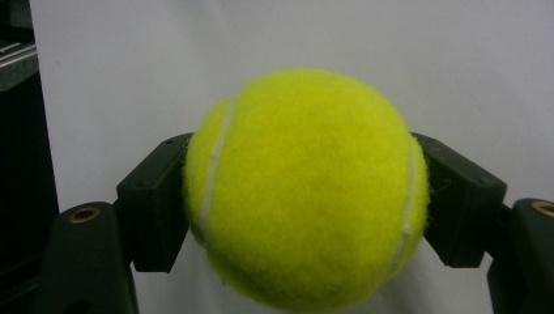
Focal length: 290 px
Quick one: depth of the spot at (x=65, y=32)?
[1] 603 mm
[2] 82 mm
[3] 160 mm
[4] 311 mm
3

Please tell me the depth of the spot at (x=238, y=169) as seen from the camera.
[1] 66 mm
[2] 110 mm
1

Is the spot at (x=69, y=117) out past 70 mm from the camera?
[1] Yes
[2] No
1

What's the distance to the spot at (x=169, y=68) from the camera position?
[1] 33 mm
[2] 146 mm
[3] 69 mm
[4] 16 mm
2

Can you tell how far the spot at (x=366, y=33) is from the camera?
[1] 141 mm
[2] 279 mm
1

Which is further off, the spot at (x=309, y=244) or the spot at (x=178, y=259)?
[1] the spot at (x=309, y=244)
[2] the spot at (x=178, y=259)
2

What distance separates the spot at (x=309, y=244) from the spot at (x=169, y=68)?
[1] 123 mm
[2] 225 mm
1

